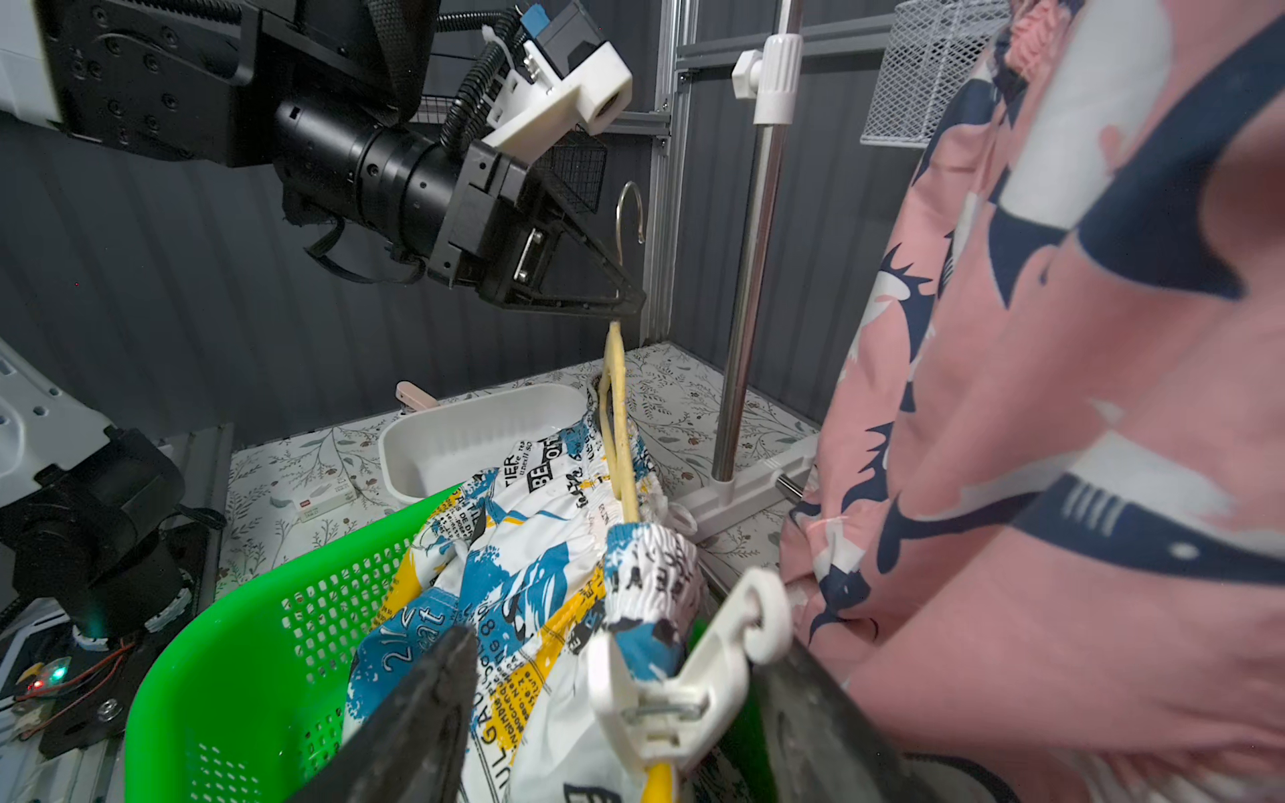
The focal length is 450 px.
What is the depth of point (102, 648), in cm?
34.0
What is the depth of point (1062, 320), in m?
0.102
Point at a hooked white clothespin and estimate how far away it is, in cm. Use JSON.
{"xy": [662, 721], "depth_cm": 9.5}
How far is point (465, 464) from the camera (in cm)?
55.0
